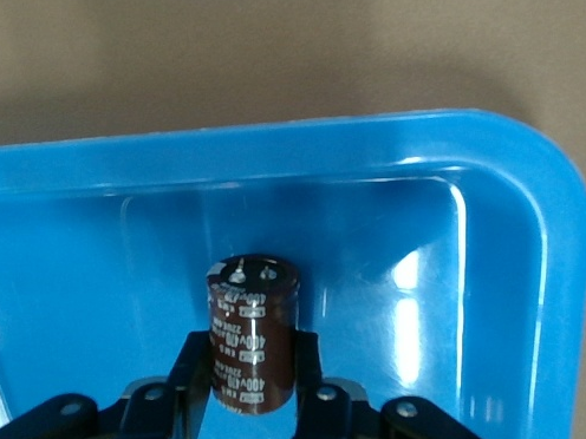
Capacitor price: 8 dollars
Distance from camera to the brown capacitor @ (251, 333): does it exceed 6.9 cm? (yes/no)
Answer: Yes
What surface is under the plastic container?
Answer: A plain tan surface
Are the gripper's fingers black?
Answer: Yes, the gripper's fingers are black.
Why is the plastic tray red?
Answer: The tray isn't red; it's blue.
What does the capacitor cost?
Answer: The capacitor costs 8 dollars.
